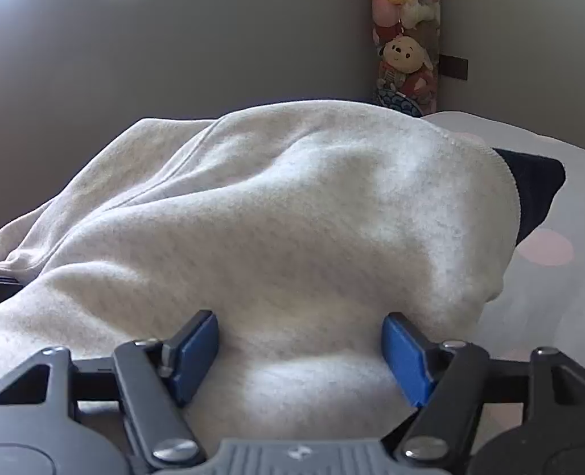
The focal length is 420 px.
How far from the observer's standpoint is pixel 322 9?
1.33m

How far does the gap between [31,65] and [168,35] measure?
0.40m

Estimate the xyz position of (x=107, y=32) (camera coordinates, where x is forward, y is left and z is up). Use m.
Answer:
(0.969, 0.499, 0.543)

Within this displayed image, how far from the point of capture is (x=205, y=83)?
1.21 meters

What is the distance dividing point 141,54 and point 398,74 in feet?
2.97

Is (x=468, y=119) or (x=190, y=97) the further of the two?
(x=190, y=97)

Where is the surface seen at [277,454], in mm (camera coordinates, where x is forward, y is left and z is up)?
(58, 2, -32)

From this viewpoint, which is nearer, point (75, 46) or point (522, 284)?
point (522, 284)

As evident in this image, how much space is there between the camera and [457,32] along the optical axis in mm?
1367

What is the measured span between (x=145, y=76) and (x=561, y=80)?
1.29 metres

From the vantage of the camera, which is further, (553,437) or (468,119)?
(468,119)

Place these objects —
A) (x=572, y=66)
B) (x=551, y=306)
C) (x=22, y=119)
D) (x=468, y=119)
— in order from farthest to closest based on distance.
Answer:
(x=572, y=66), (x=22, y=119), (x=468, y=119), (x=551, y=306)

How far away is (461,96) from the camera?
1.48 meters

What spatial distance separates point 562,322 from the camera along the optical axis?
0.28 meters

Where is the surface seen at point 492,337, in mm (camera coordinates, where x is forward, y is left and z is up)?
(285, -147, -75)

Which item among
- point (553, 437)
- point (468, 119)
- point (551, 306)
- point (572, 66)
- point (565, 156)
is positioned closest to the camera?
point (553, 437)

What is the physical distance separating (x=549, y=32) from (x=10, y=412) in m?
1.51

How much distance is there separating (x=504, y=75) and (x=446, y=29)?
0.29 m

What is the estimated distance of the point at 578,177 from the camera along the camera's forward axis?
1.572 ft

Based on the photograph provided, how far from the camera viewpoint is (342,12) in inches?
54.06

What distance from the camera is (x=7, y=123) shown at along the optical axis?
899 millimetres

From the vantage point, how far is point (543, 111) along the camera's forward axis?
4.002 ft

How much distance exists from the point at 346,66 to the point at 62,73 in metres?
1.00
